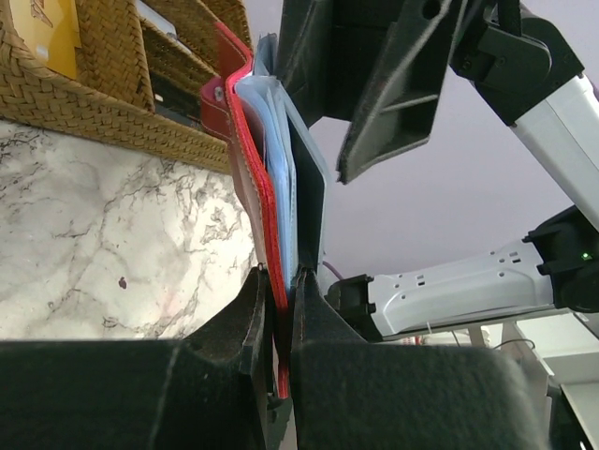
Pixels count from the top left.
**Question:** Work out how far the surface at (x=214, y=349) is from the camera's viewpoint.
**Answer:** It's roughly 6.9 centimeters from the lens.

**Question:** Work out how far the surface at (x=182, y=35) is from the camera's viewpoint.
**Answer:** It's roughly 44.4 centimeters from the lens.

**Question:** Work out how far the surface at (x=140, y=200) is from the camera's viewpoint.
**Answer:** It's roughly 33.2 centimeters from the lens.

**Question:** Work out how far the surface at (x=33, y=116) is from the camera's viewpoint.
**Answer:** It's roughly 23.1 centimeters from the lens.

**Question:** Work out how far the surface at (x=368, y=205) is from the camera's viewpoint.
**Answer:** It's roughly 74.0 centimeters from the lens.

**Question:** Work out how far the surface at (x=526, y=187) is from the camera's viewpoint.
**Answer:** It's roughly 64.9 centimeters from the lens.

